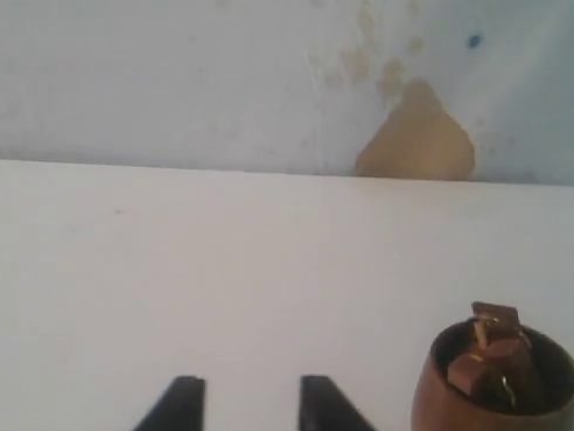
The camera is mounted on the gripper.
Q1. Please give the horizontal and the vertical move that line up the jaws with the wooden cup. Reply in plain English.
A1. Getting the TCP in line with the wooden cup takes 105 millimetres right and 79 millimetres down.

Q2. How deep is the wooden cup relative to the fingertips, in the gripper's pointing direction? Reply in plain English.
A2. Counting only the direction the gripper points, the wooden cup is ahead of the jaw tips by 103 millimetres.

